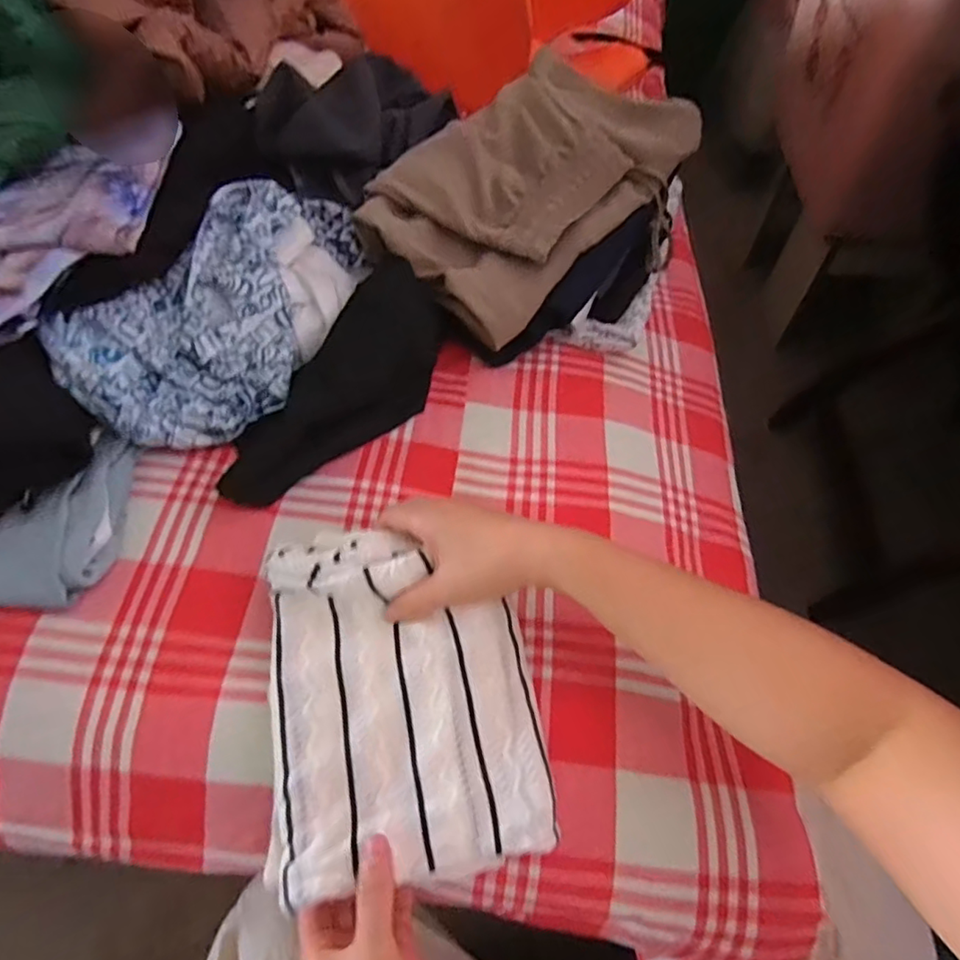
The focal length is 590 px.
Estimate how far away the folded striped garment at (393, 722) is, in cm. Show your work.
Edges: (410, 541), (410, 887)
Real size ≈ 22.5 cm
Size in pixels = 887 - 541 = 346 px
Depth = focal length × real size / size in pixels = 590 × 22.5 / 346 = 38.4 cm
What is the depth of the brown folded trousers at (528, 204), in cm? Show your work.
Edges: (690, 101), (468, 336)
Real size ≈ 33.6 cm
Size in pixels = √((690 - 468)² + (336 - 101)²) = 323 px
Depth = focal length × real size / size in pixels = 590 × 33.6 / 323 = 61.4 cm
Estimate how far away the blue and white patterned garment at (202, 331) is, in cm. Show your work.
Edges: (80, 407), (350, 210)
Real size ≈ 30.7 cm
Size in pixels = √((350 - 80)² + (407 - 210)²) = 334 px
Depth = focal length × real size / size in pixels = 590 × 30.7 / 334 = 54.2 cm
